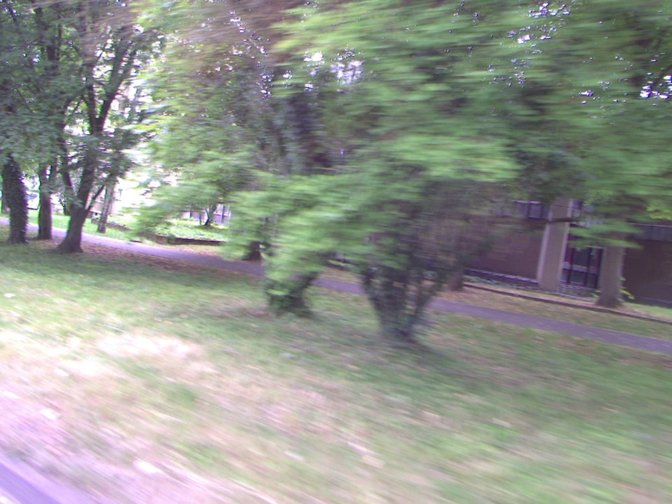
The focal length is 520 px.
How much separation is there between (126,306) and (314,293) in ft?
10.6

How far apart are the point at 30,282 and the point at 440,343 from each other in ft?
22.8

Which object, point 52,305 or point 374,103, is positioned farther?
point 52,305

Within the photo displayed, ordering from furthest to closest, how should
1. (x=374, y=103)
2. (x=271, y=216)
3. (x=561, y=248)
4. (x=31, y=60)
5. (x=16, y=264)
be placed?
(x=561, y=248) > (x=16, y=264) > (x=31, y=60) > (x=271, y=216) > (x=374, y=103)

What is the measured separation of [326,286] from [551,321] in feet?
19.6

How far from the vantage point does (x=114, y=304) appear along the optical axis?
7.93 m

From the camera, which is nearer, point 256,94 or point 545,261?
point 256,94

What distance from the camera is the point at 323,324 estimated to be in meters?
8.98

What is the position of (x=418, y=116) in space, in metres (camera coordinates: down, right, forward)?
(-0.96, 0.60, 3.74)

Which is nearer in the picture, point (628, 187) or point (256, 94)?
point (628, 187)

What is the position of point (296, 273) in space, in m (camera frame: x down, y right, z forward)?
(0.18, -0.33, 4.43)

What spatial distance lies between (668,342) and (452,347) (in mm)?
6327

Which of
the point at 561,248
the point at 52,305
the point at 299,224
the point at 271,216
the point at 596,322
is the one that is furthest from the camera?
the point at 561,248

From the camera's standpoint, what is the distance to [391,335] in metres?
7.41

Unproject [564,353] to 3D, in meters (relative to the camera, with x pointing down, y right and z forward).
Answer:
(1.68, 3.92, 8.70)

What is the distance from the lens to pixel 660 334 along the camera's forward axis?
1296 cm

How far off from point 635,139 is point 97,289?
8.44 metres

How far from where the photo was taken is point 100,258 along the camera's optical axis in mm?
15420

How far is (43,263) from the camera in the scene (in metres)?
12.5

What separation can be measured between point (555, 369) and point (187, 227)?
25.3 metres

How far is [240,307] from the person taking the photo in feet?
30.9

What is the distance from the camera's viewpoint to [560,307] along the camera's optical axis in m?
15.9

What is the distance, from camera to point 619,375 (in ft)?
24.5
